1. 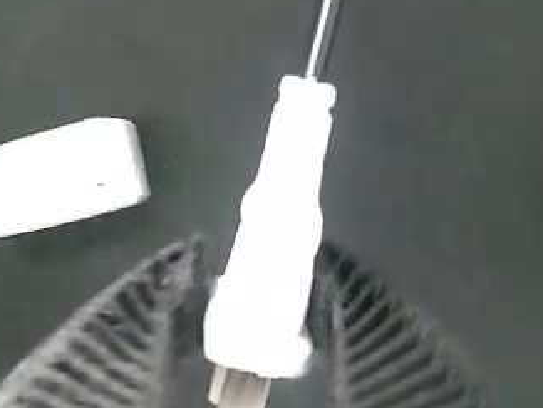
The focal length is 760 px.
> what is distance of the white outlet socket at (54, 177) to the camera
approx. 243 mm
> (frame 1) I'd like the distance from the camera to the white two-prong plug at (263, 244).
approx. 118 mm
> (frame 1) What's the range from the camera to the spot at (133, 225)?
approx. 260 mm
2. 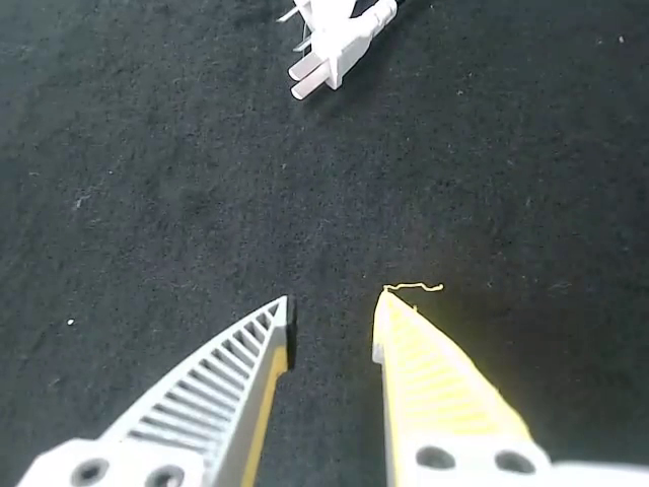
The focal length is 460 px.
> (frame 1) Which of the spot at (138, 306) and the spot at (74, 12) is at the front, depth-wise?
the spot at (138, 306)
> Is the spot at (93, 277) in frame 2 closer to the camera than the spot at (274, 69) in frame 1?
yep
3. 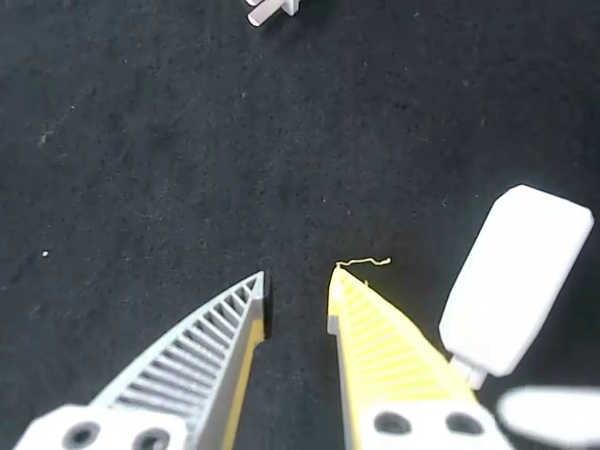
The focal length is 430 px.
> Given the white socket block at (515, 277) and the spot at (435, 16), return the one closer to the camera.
the white socket block at (515, 277)
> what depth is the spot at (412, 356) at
approx. 94 mm
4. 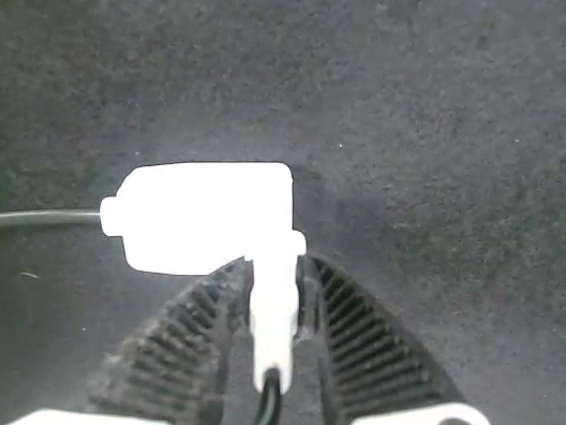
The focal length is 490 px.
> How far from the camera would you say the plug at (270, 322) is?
approx. 118 mm
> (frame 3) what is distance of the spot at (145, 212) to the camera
approx. 167 mm
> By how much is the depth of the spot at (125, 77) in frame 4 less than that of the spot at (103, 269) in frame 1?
120 mm
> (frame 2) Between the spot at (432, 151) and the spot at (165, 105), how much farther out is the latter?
approx. 32 mm
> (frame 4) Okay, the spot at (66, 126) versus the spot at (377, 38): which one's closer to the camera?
the spot at (377, 38)
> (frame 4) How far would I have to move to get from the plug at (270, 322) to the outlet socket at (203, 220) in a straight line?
approx. 40 mm
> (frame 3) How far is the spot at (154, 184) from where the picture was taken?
approx. 169 mm
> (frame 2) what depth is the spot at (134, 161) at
approx. 195 mm
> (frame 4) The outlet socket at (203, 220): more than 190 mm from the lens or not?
nope
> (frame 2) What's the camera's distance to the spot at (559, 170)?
approx. 157 mm
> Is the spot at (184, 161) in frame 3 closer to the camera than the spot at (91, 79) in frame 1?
yep
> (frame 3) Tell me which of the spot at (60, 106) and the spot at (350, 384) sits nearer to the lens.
the spot at (350, 384)
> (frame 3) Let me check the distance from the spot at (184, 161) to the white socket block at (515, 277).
approx. 121 mm
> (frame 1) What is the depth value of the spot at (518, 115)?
approx. 248 mm
